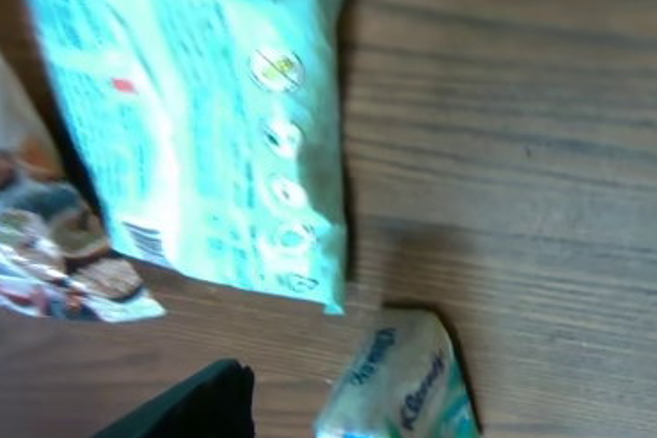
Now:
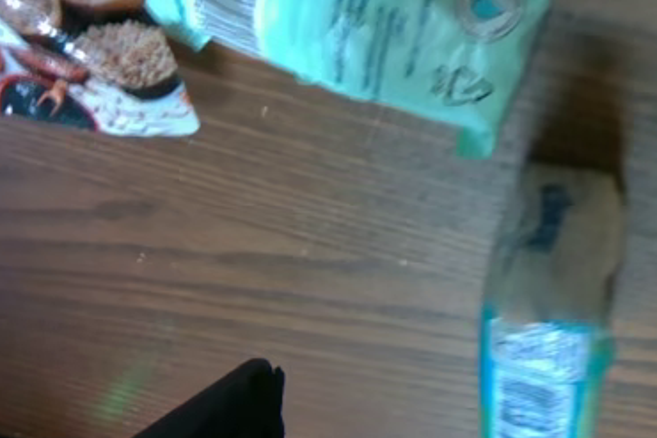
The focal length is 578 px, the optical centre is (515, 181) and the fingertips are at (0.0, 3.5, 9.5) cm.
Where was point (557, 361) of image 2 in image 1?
out of view
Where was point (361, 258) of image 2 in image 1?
[298, 378]
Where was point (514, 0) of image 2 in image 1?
[309, 233]
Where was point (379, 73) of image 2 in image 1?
[246, 279]
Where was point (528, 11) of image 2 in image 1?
[321, 236]
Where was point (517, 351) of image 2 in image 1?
out of view
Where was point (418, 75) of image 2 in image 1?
[268, 278]
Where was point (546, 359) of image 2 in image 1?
out of view
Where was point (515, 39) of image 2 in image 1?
[320, 252]
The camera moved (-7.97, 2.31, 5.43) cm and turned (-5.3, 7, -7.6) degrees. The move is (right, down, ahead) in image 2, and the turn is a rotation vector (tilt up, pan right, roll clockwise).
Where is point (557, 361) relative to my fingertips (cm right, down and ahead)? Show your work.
Same point in image 1: out of view, so can't triangulate
Depth by eye ~ 10.7 cm
Right of the camera = (x - centre x) * depth / focal length = (557 - 515) * 10.7 / 578 = 0.8 cm
Down from the camera = (y - centre y) * depth / focal length = (361 - 181) * 10.7 / 578 = 3.3 cm
From the fingertips = (right, down, depth) - fingertips = (0.8, 3.3, 10.7) - (0.0, 3.5, 9.5) = (0.8, -0.2, 1.2) cm
Is that point where the fingertips would close? maybe
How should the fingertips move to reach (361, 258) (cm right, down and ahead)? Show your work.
Same point in image 1: (298, 378)
Lens distortion: small
Without the rotation = (298, 378) rotated by (5.3, -7, 7.6) degrees = (198, 294)
Shift in x = 198 - 361 = -163 px
Pixels from centre = 198 - 515 = -317 px
Depth = (focal length * move right - pixels from centre * move ahead) / shift = (578 * (-7.97) - (-317) * 5.43) / (-163) = (-4606.66 - (-1721.31)) / (-163) = -2885.35 / (-163) = 17.7 cm
Right of the camera = (x - centre x) * depth / focal length = (361 - 515) * 17.7 / 578 = -4.7 cm
Down from the camera = (y - centre y) * depth / focal length = (258 - 181) * 17.7 / 578 = 2.4 cm
From the fingertips = (right, down, depth) - fingertips = (-4.7, 2.4, 17.7) - (0.0, 3.5, 9.5) = (-4.7, -1.1, 8.2) cm
Is that point where the fingertips would close? no
